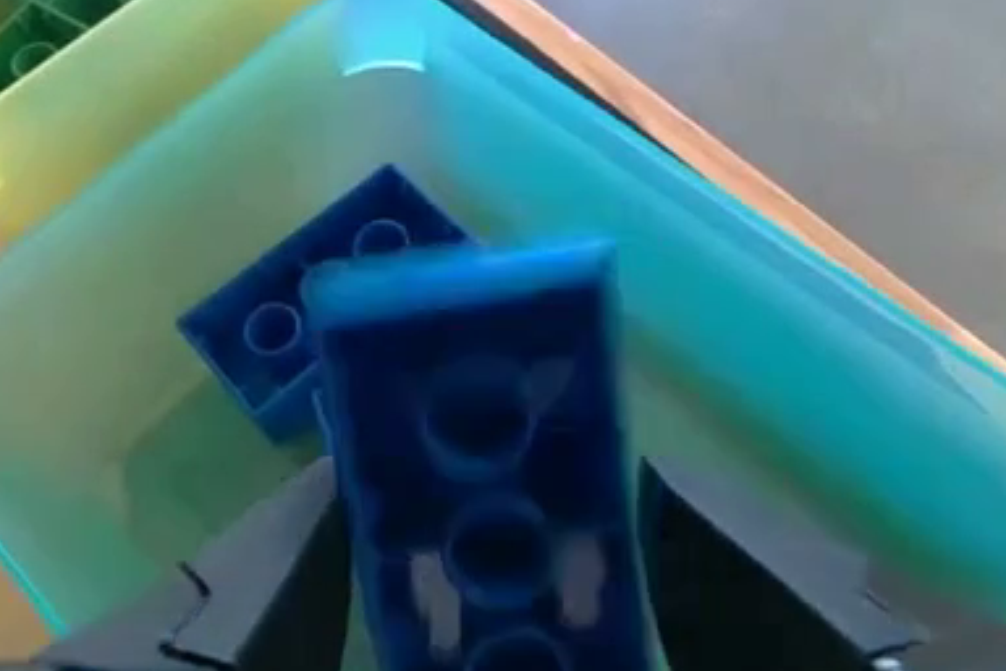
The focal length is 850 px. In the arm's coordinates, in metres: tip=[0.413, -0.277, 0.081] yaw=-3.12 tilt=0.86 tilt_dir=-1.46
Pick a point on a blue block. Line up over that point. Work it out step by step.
Blue block: at (485, 525)
Where the gripper would land: (505, 487)
Error right in the image ≈ -0.002 m
Error up in the image ≈ -0.010 m
Image right, in the arm's axes = (cos(yaw), sin(yaw)) = (cos(-3.12), sin(-3.12)) = (-1.000, -0.022)
Image up, in the arm's axes = (-sin(yaw), cos(yaw)) = (0.022, -1.000)
Move = error right × image right + error up × image up = -0.002 × (-1.000, -0.022) + (-0.010) × (0.022, -1.000) = (0.002, 0.010) m
Goal = tip + move = (0.413, -0.277) + (0.002, 0.010) = (0.415, -0.267) m
Distance to move = √(0.002² + 0.010²) = 0.010 m
Lined up before the move (within 0.02 m)? 0.010 < 0.02, so yes
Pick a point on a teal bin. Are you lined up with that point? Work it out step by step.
Teal bin: at (826, 433)
Where the gripper would land: (505, 487)
Error right in the image ≈ 0.066 m
Error up in the image ≈ 0.031 m
Image right, in the arm's axes = (cos(yaw), sin(yaw)) = (cos(-3.12), sin(-3.12)) = (-1.000, -0.022)
Image up, in the arm's axes = (-sin(yaw), cos(yaw)) = (0.022, -1.000)
Move = error right × image right + error up × image up = 0.066 × (-1.000, -0.022) + 0.031 × (0.022, -1.000) = (-0.065, -0.032) m
Goal = tip + move = (0.413, -0.277) + (-0.065, -0.032) = (0.348, -0.309) m
Distance to move = √((-0.065)² + (-0.032)²) = 0.072 m
Lined up (within 0.02 m)? 0.072 ≥ 0.02, so no
